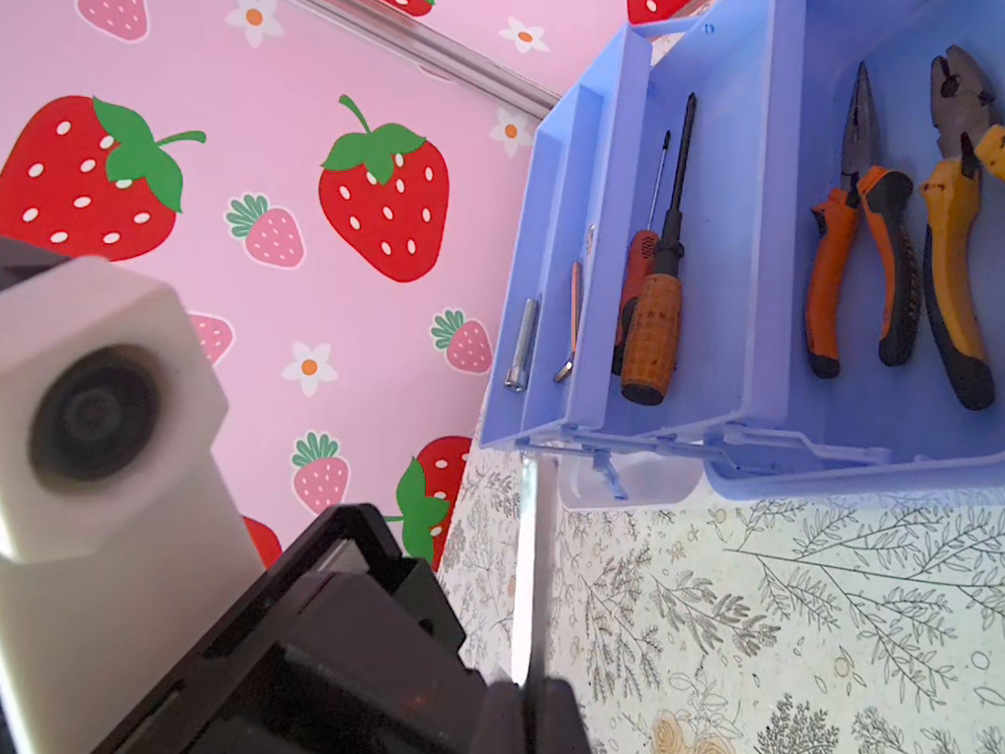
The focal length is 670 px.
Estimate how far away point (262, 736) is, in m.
0.109
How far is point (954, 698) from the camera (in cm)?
25.5
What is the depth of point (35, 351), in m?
0.086
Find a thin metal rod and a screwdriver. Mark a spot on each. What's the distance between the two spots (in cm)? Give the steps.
Thin metal rod: at (396, 40), depth ≈ 83.7 cm
Screwdriver: at (659, 302), depth ≈ 34.4 cm
Offset across the image ≈ 41.3 cm
Depth offset = 83.7 - 34.4 = 49.3 cm
Distance = √(offset across the image² + depth offset²) = √(41.3² + 49.3²) = 64.3 cm
